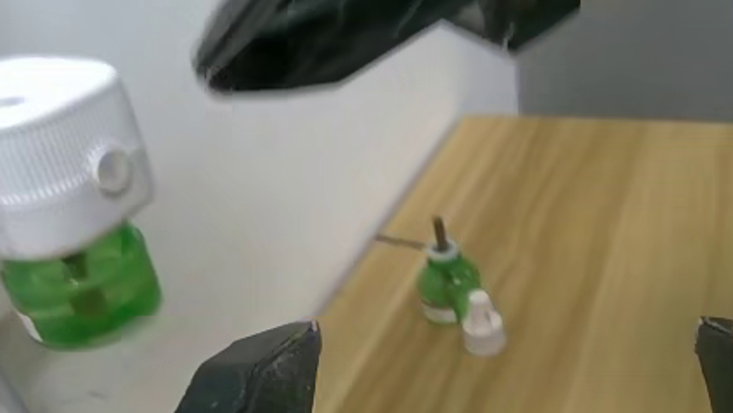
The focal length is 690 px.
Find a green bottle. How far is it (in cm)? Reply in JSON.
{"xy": [447, 278], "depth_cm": 48.1}
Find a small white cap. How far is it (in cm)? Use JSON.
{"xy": [482, 327], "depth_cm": 45.1}
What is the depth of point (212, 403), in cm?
7.2
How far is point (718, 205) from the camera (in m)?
0.540
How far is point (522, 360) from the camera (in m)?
0.442
